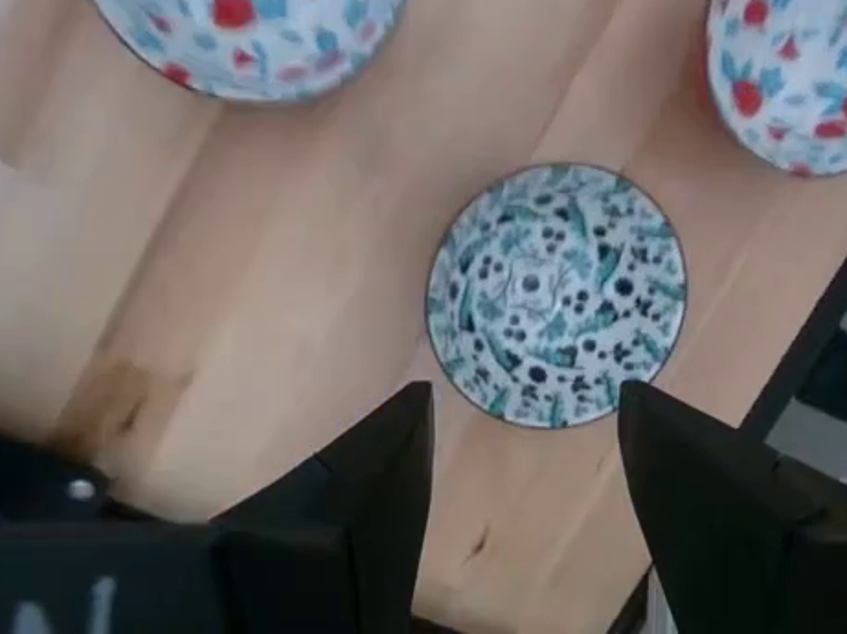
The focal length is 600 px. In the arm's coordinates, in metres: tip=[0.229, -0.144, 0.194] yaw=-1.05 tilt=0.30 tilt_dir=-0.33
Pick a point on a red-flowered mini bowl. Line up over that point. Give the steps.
Red-flowered mini bowl: at (248, 35)
Where the gripper would land: (406, 287)
Error right in the picture ~ -0.069 m
Error up in the picture ~ 0.115 m
Picture right, in the arm's axes = (cos(yaw), sin(yaw)) = (cos(-1.05), sin(-1.05)) = (0.498, -0.867)
Picture up, in the arm's axes = (-sin(yaw), cos(yaw)) = (0.867, 0.498)
Move = error right * picture right + error up * picture up = -0.069 * (0.498, -0.867) + 0.115 * (0.867, 0.498) = (0.065, 0.117) m
New position = tip + move = (0.229, -0.144) + (0.065, 0.117) = (0.294, -0.027) m
Length of the move = sqrt(0.065**2 + 0.117**2) = 0.134 m
Lined up before the move (within 0.02 m)? 0.134 >= 0.02, so no
